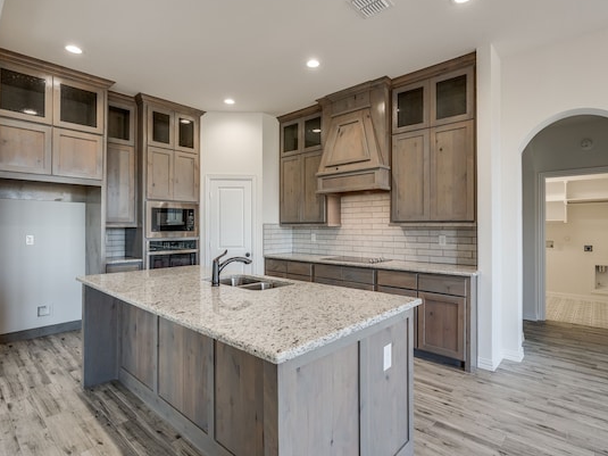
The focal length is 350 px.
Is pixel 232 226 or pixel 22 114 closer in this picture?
pixel 22 114

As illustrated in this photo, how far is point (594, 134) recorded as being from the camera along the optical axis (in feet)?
14.7

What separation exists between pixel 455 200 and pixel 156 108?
3.71m

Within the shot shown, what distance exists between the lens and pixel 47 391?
276cm

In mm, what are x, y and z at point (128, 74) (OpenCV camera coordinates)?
(-1853, -1625, 3701)

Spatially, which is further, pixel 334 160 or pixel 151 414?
pixel 334 160

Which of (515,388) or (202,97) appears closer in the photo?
(515,388)

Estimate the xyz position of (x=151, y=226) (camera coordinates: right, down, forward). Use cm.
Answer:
(-189, -2, 435)

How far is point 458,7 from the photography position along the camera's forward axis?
2.59 m

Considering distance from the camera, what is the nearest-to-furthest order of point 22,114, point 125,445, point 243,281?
point 125,445, point 243,281, point 22,114

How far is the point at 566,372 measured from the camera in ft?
10.3

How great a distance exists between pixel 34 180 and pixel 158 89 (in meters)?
1.64

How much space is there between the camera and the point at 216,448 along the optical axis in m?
1.88

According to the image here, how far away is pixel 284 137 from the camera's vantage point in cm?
521

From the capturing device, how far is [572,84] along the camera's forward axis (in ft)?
10.1

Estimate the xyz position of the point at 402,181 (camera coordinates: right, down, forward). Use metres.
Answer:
(1.06, -0.50, 3.80)

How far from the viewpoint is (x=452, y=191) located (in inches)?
136

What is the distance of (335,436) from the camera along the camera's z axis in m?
1.49

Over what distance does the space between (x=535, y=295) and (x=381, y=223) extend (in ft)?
8.21

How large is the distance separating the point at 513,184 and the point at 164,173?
3.95 meters

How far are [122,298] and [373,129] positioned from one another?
9.95ft

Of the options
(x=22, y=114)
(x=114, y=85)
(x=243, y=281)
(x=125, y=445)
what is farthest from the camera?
(x=114, y=85)

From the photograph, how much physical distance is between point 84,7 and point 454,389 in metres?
4.04
